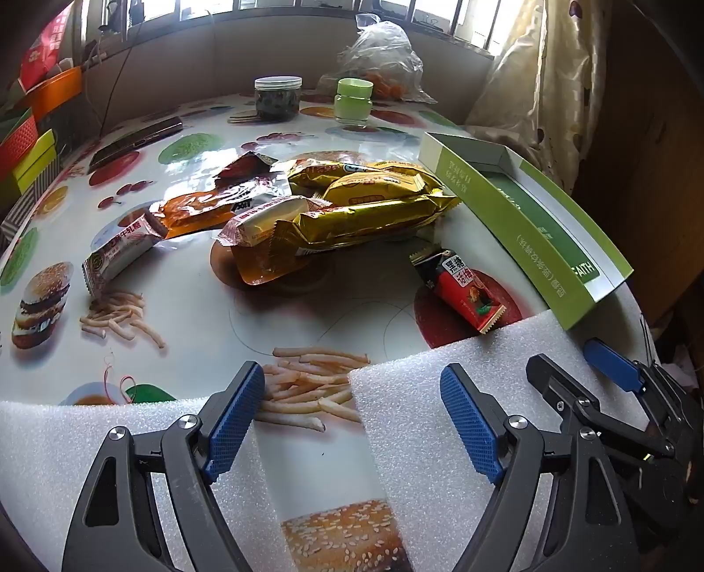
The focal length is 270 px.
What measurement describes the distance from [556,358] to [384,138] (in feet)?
1.021

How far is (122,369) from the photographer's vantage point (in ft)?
0.344

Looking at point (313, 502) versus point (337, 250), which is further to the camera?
point (337, 250)

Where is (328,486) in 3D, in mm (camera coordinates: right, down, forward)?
(-9, 80, 93)

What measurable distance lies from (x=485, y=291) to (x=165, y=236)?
0.216 m

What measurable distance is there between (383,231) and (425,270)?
3.4 centimetres

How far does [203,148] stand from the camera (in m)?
0.248

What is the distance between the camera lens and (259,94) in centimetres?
29.4

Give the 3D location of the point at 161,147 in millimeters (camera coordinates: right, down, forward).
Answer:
(-247, -194, 252)

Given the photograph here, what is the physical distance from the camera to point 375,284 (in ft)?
0.528

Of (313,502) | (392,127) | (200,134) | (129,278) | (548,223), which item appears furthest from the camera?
(392,127)

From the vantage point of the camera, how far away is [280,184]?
0.191 meters

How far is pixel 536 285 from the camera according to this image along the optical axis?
0.570 ft

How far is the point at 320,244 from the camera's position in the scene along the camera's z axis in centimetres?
14.2

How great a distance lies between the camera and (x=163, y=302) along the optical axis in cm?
13.3

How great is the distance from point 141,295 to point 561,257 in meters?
0.279

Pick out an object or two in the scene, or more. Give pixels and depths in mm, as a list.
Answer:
- tabletop [198, 317]: 132 mm
- jar [276, 99]: 300 mm
- orange pouch [194, 212]: 170 mm
- gold packs [374, 212]: 153 mm

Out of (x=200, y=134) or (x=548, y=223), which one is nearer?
(x=548, y=223)
